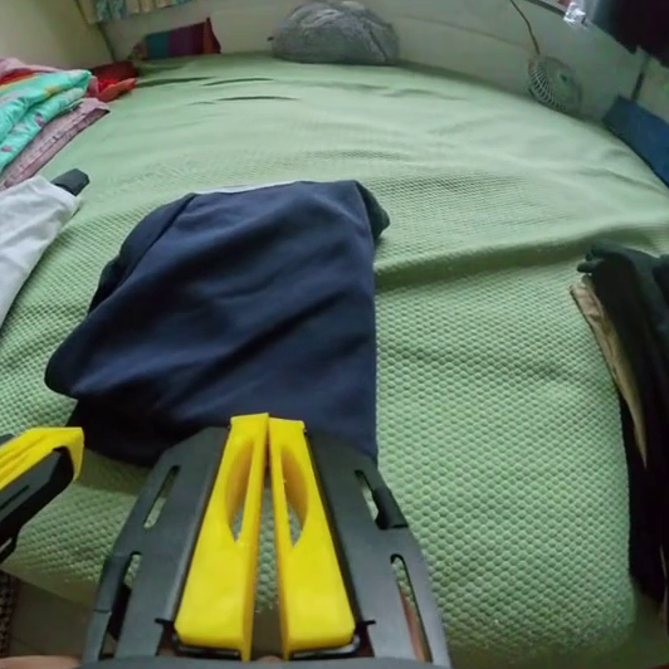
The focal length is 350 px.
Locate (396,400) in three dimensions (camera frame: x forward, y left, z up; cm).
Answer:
(26.1, -4.7, -4.8)

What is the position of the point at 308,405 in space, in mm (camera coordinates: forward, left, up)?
(221, 16, -45)

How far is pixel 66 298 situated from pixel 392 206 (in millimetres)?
372

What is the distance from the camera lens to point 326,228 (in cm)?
30.0

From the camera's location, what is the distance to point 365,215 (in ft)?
1.057

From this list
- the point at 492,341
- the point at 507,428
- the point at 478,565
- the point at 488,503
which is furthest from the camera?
the point at 492,341

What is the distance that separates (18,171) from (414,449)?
33.36 inches

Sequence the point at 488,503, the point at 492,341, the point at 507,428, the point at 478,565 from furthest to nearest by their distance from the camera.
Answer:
the point at 492,341 > the point at 507,428 > the point at 488,503 > the point at 478,565

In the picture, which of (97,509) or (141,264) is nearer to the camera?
(97,509)

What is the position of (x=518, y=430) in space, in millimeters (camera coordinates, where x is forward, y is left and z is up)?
(249, -145, -66)

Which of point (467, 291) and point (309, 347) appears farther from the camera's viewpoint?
point (467, 291)

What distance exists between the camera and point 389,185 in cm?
43.7

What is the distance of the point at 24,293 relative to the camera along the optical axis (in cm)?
29.9

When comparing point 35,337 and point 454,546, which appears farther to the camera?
point 35,337

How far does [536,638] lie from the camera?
0.163 metres

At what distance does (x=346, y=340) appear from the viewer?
0.827 ft

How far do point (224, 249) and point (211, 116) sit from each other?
0.529 m

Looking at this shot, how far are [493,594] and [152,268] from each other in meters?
0.336

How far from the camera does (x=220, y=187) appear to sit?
410mm

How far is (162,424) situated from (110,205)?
345 millimetres

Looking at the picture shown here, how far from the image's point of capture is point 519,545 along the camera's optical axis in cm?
19.4

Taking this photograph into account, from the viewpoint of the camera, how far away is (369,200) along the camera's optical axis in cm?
34.4

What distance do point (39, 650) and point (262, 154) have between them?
1017mm
